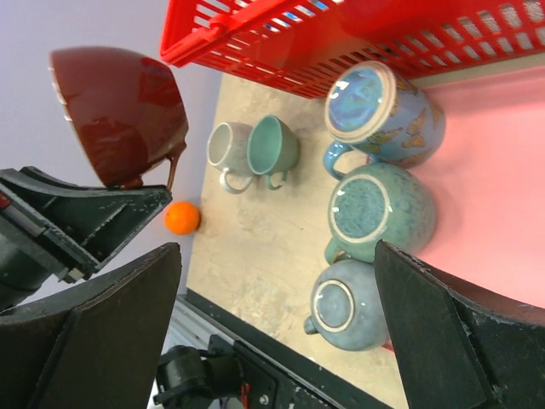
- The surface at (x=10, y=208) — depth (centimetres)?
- 24.1 cm.
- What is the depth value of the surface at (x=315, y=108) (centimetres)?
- 53.6 cm.
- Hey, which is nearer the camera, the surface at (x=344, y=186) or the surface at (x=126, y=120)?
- The surface at (x=126, y=120).
